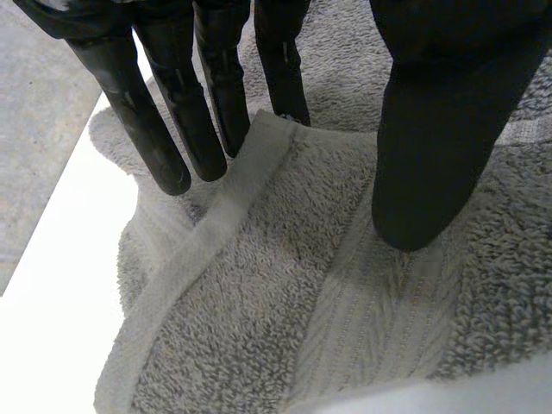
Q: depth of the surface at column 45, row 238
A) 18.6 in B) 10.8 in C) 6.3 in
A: A
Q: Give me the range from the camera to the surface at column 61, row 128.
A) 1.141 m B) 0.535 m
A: B
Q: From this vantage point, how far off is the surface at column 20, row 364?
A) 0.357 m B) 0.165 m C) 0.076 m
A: A
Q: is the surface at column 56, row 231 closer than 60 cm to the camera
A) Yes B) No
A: A
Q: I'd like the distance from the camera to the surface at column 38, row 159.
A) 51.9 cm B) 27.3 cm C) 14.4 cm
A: A
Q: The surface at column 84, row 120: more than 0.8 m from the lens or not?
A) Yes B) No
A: B
